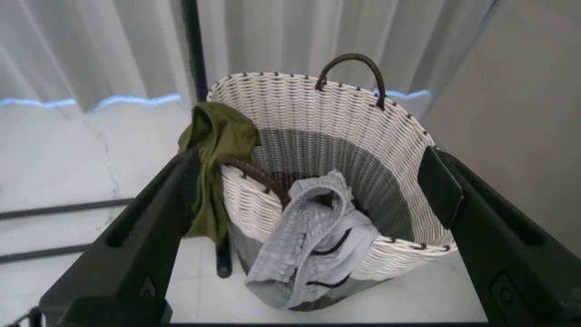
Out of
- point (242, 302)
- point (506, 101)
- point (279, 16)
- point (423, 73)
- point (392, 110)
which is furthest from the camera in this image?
point (423, 73)

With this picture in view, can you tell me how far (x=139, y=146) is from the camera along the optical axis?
3.555ft

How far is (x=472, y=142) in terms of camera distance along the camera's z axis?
1.052 metres

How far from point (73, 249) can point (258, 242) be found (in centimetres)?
61.6

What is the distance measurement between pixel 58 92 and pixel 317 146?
114.7 centimetres

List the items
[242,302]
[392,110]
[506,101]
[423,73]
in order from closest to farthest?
[392,110]
[242,302]
[506,101]
[423,73]

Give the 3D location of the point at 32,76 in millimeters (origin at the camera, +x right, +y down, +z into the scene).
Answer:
(-1001, -338, 1134)

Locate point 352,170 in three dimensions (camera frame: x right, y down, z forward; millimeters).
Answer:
(159, 17, 723)

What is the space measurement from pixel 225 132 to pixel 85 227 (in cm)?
70.3

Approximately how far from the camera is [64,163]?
1.003m

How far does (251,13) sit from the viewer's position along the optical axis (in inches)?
42.02

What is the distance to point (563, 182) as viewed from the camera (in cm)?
78.2

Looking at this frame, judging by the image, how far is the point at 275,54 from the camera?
1.189 meters

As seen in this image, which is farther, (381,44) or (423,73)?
(423,73)

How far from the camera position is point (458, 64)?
3.700ft

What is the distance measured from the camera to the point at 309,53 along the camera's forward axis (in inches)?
48.62

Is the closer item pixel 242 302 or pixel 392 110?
pixel 392 110

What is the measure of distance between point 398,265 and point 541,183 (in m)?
0.709

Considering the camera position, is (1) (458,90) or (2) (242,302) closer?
(2) (242,302)

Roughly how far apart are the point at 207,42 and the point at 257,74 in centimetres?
57.8

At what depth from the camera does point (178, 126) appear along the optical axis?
117.2 cm

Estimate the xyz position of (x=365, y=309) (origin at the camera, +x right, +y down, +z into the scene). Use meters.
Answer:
(0.200, 0.379, 0.755)

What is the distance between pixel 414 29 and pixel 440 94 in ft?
0.952
